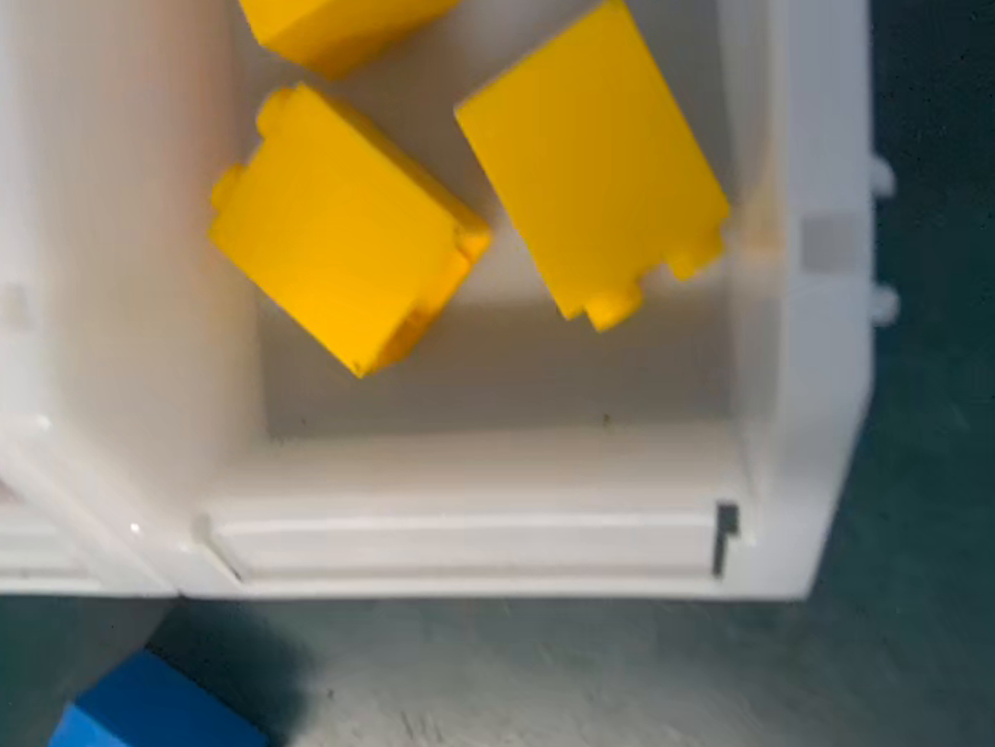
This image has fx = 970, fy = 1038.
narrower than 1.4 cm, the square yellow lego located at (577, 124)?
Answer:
no
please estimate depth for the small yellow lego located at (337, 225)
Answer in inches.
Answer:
It's about 6.6 in away.
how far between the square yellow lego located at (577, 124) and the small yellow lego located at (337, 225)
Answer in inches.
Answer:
Straight line: 1.7 in.
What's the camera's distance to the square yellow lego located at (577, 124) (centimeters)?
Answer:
Roughly 16.0 cm.
